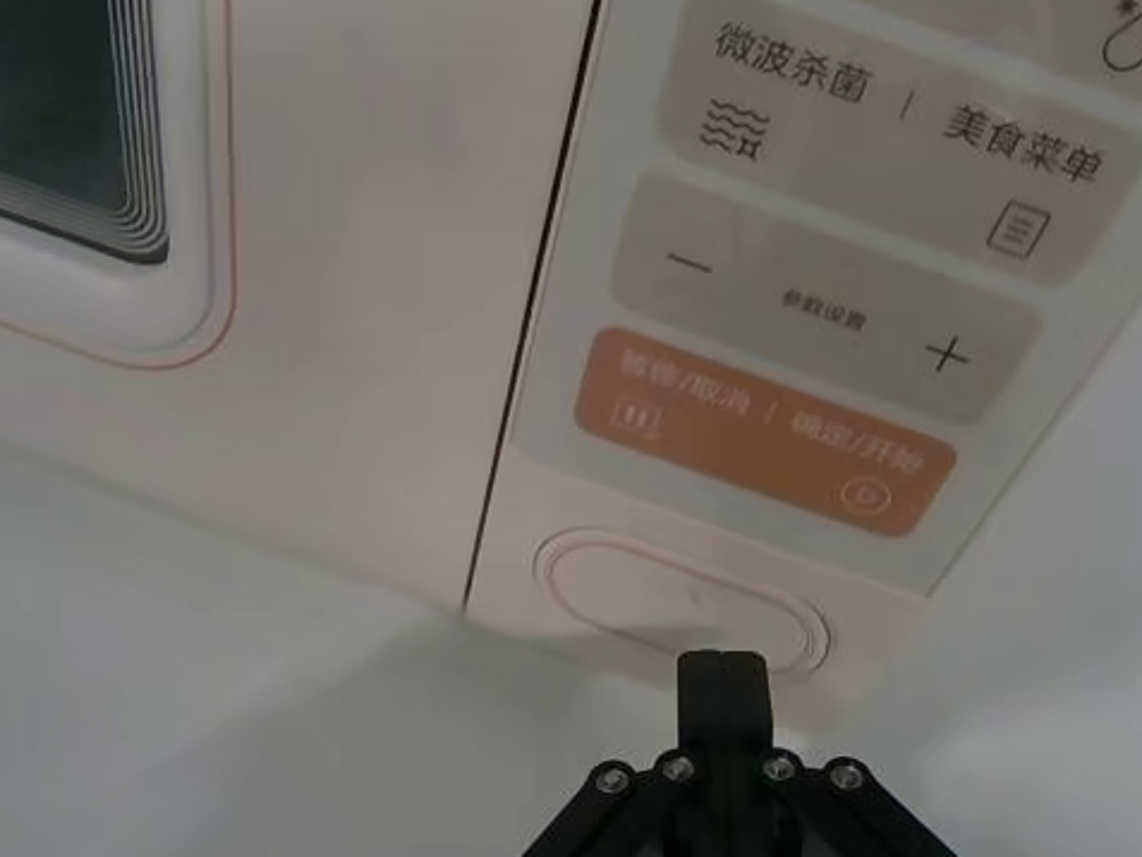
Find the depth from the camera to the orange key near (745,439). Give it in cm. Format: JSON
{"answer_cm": 15.0}
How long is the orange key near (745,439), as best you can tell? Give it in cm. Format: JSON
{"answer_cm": 5.9}
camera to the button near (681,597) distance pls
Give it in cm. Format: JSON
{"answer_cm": 17.6}
